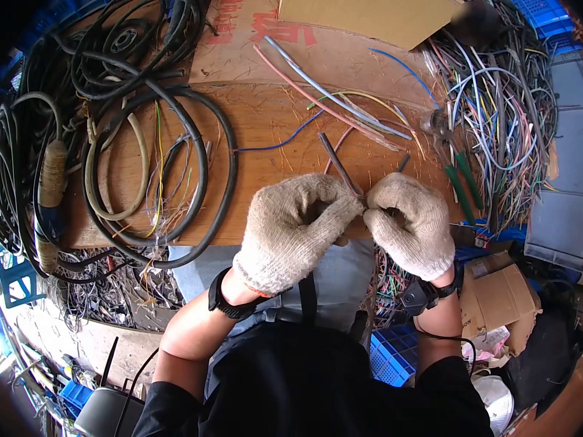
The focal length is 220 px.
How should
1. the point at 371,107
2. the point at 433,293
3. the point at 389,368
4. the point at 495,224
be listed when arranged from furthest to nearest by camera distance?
the point at 389,368 > the point at 495,224 > the point at 371,107 > the point at 433,293

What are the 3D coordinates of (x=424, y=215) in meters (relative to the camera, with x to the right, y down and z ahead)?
(0.119, -0.003, 0.177)

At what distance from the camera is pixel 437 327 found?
0.894ft

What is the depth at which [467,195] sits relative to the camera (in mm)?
295

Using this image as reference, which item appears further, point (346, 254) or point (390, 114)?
point (346, 254)

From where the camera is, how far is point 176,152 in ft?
0.722

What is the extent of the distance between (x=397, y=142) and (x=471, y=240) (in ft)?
4.618

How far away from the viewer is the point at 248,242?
0.640 feet

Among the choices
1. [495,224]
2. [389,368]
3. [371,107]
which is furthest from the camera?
[389,368]

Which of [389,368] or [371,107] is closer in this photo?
[371,107]

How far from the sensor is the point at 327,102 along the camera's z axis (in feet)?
0.793

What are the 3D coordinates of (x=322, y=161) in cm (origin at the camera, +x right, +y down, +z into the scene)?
(3.5, -6.5, 25.1)

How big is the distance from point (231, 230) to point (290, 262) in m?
0.092

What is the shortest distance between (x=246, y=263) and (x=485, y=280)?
1.061 meters

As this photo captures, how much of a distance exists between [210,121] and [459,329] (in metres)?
0.488

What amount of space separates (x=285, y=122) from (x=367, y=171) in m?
0.116

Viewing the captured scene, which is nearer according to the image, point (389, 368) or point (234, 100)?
point (234, 100)

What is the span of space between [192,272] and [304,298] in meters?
0.221

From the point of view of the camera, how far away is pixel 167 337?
0.859 feet

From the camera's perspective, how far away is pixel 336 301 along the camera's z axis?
419 millimetres

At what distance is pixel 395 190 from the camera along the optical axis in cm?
18.3

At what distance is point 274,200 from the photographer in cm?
17.9

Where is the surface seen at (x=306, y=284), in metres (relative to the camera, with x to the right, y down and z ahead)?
(0.027, 0.124, 0.408)
